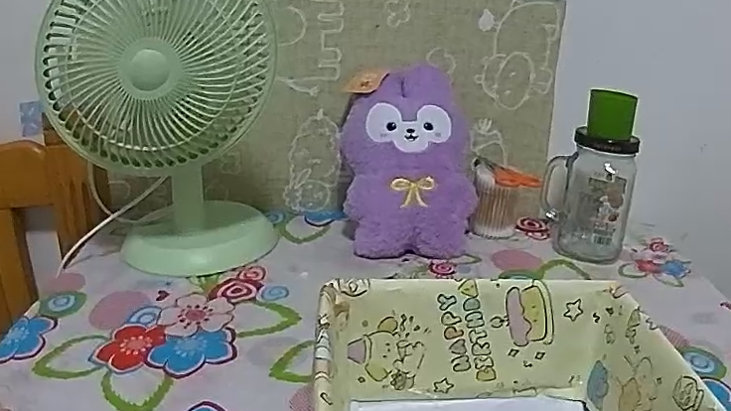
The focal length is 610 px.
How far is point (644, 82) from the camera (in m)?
0.718
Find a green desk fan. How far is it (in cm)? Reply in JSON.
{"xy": [155, 43], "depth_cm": 43.2}
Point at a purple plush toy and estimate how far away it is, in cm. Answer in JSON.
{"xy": [403, 141], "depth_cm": 62.5}
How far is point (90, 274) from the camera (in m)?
0.567
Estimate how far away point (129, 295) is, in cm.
53.5
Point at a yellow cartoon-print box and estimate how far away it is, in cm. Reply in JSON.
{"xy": [392, 339], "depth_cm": 38.2}
